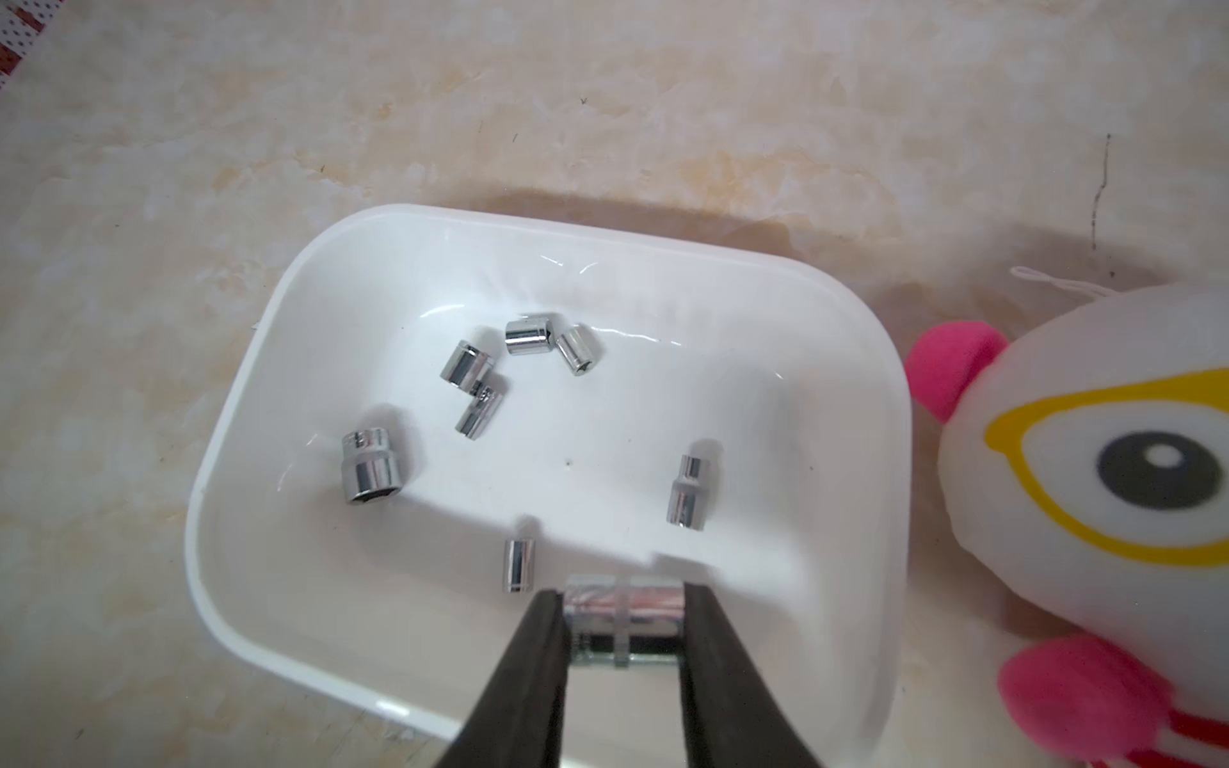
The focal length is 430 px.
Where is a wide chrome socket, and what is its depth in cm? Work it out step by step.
Position in the image: (369, 459)
Opposite edges: (362, 430), (375, 498)
Apparent size = √((375 - 362)² + (498 - 430)²) = 69 px
Physical size ≈ 3.1 cm
Distance = focal length × physical size / apparent size = 430 × 3.1 / 69 = 19.3 cm
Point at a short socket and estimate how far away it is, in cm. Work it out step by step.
Position in the image: (527, 334)
Opposite edges: (505, 337), (552, 333)
Apparent size = √((552 - 505)² + (337 - 333)²) = 47 px
Physical size ≈ 2.4 cm
Distance = focal length × physical size / apparent size = 430 × 2.4 / 47 = 22.0 cm
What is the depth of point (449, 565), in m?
0.21
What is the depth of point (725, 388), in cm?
20.9
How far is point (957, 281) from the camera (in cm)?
21.6
